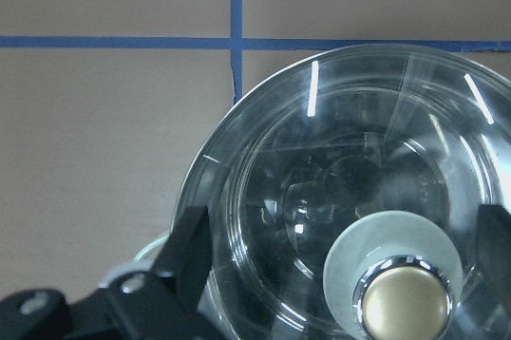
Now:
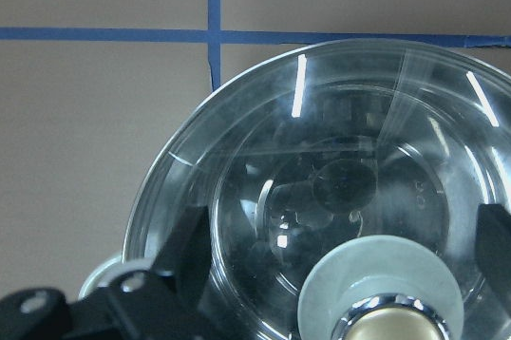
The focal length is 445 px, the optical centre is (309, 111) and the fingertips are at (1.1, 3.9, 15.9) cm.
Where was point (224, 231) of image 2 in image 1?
[249, 221]
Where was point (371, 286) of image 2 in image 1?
[385, 251]
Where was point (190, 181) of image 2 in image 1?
[222, 178]
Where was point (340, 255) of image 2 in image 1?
[358, 228]
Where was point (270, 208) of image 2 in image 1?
[286, 200]
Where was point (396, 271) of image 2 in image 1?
[406, 239]
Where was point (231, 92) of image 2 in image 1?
[255, 96]
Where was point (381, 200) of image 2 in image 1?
[388, 191]
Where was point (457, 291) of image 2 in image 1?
[457, 257]
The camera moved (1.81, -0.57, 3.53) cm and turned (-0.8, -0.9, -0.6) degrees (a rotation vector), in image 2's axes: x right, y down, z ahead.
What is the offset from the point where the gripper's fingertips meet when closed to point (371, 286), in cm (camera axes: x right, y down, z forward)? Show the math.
Same point in image 1: (385, 251)
Lens distortion: small
Without the rotation = (385, 251) rotated by (0.8, 0.9, 0.6) degrees = (390, 245)
Parallax in y = 245 − 286 = -41 px
Pixels from centre = 245 − 111 = 134 px
Depth = (focal length × move down − pixels from centre × move ahead) / parallax = (445 × (-0.57) − 134 × 3.53) / (-41) = (-253.65 − 473.02) / (-41) = -726.67 / (-41) = 17.7 cm
Right of the camera = (x − centre x) × depth / focal length = (371 − 309) × 17.7 / 445 = 2.5 cm
Down from the camera = (y − centre y) × depth / focal length = (286 − 111) × 17.7 / 445 = 7.0 cm
Offset = (right, down, depth) − fingertips = (2.5, 7.0, 17.7) − (1.1, 3.9, 15.9) = (1.4, 3.1, 1.8) cm
Is that point where the fingertips would close? no
